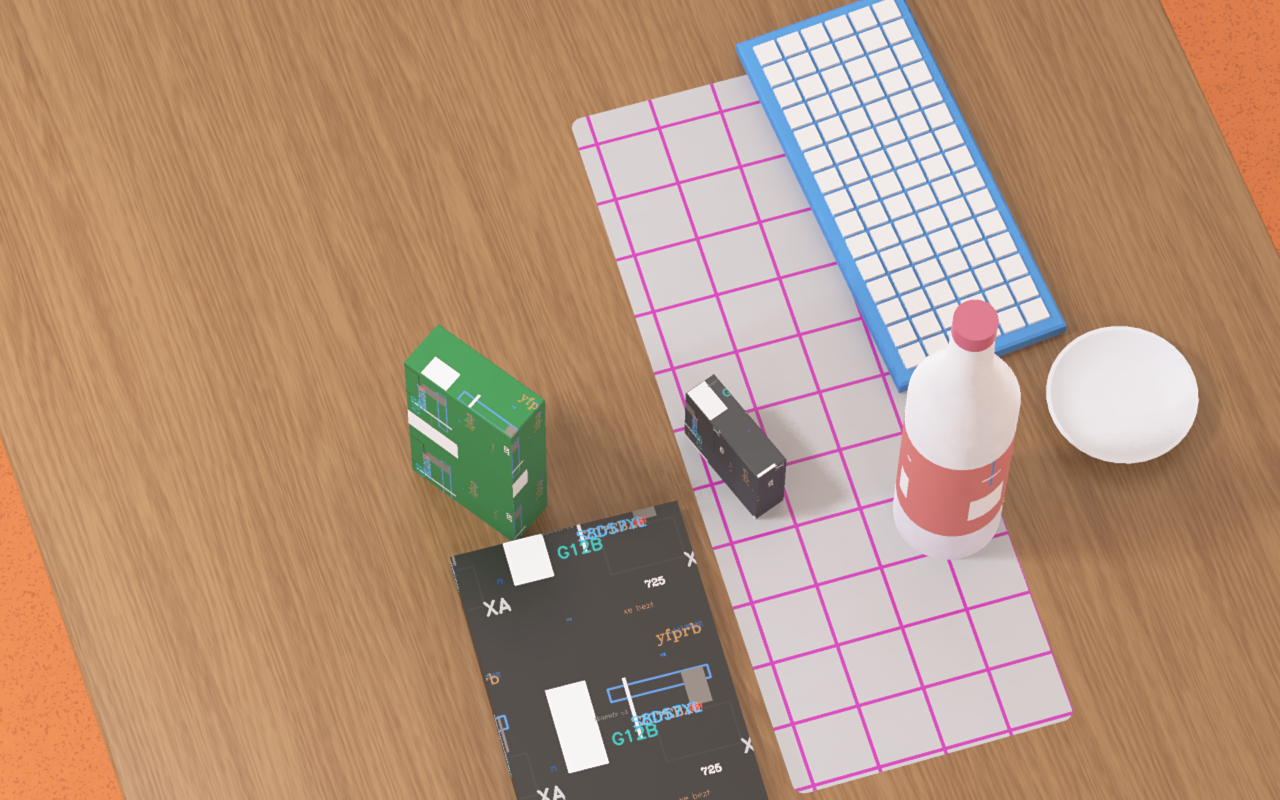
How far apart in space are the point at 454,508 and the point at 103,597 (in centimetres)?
25.3

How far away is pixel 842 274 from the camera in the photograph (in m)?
3.637

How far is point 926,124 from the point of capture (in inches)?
144.64

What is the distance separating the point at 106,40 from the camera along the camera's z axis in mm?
3718

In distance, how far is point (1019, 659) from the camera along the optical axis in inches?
138.25

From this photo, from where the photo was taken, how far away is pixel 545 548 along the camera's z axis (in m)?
3.528

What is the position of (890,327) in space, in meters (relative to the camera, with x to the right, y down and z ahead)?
(0.178, -0.052, 3.603)

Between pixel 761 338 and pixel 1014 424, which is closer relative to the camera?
pixel 1014 424

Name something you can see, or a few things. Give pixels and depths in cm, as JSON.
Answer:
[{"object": "bowl", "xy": [1122, 394], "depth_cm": 359.6}, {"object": "bottle", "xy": [957, 440], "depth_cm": 337.2}]

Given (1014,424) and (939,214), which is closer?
(1014,424)

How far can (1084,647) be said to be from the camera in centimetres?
351.6

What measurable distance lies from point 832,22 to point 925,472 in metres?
0.432

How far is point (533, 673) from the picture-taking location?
3.487 m

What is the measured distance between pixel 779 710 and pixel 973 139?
0.465m

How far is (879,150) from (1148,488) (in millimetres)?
321

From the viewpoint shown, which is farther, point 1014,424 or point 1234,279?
point 1234,279

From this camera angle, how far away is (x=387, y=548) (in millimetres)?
3545

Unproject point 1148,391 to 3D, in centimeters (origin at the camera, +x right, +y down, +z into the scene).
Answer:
(36.2, -0.6, 359.7)
